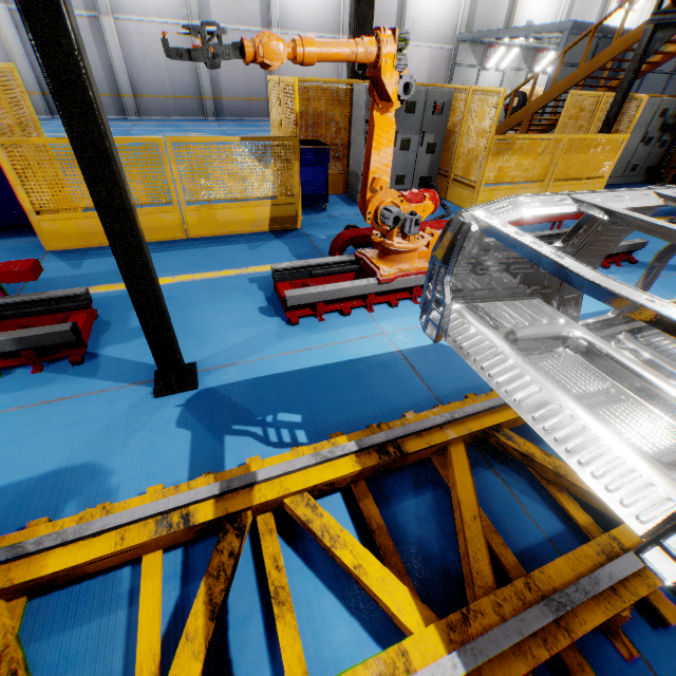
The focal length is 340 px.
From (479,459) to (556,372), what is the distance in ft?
3.18

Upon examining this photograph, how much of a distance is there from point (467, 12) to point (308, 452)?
2910 cm

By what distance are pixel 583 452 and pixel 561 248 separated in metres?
1.47

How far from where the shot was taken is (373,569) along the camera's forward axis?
185 centimetres

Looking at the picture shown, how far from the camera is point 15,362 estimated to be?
10.3 ft

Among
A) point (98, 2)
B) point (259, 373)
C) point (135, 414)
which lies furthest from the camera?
point (98, 2)

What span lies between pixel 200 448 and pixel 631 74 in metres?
11.2

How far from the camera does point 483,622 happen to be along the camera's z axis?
1.65 m

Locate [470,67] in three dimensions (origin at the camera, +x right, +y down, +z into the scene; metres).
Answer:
(8.30, -16.97, 21.17)

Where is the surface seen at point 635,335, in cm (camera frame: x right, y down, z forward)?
(297, -3, 338)

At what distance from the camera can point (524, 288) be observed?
244 centimetres

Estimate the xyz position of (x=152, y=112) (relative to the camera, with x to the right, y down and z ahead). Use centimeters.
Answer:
(-1016, -1236, 1853)

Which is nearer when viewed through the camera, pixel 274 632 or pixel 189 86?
pixel 274 632

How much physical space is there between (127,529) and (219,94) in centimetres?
2338

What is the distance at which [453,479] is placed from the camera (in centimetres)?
229

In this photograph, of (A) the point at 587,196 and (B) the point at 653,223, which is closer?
(B) the point at 653,223

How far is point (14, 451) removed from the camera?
2.51 metres

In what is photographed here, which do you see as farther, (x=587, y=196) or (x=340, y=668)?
(x=587, y=196)

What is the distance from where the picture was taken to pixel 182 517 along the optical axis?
1.98 m

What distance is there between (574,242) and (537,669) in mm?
2435

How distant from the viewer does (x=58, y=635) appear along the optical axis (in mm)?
1714

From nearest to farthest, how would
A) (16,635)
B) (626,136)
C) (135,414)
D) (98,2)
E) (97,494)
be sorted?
1. (16,635)
2. (97,494)
3. (135,414)
4. (626,136)
5. (98,2)

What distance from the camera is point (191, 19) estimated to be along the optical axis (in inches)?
663
